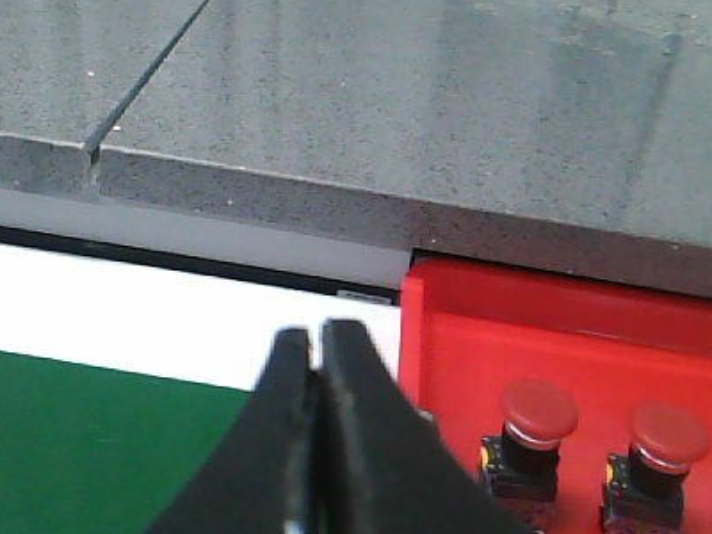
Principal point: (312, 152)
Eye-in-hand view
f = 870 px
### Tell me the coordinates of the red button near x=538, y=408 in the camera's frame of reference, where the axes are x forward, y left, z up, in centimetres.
(44.3, -11.3, -12.9)

